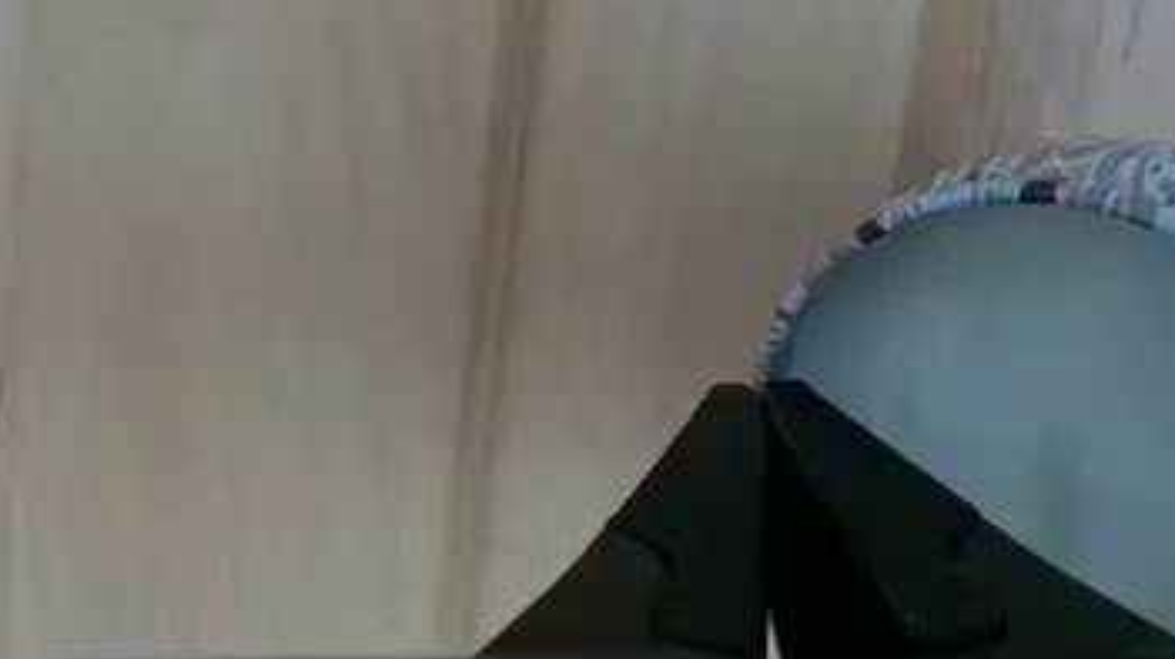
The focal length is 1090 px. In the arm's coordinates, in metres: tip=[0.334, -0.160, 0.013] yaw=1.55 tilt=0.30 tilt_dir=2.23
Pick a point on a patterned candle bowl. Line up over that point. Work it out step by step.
Patterned candle bowl: at (1129, 342)
Where the gripper would land: (692, 366)
Error right in the image ≈ 0.037 m
Error up in the image ≈ 0.008 m
Image right, in the arm's axes = (cos(yaw), sin(yaw)) = (cos(1.55), sin(1.55)) = (0.021, 1.000)
Image up, in the arm's axes = (-sin(yaw), cos(yaw)) = (-1.000, 0.021)
Move = error right × image right + error up × image up = 0.037 × (0.021, 1.000) + 0.008 × (-1.000, 0.021) = (-0.007, 0.037) m
Target = tip + move = (0.334, -0.160) + (-0.007, 0.037) = (0.327, -0.123) m
Length of the move = √((-0.007)² + 0.037²) = 0.038 m
Lined up already (within 0.02 m)? 0.038 ≥ 0.02, so no
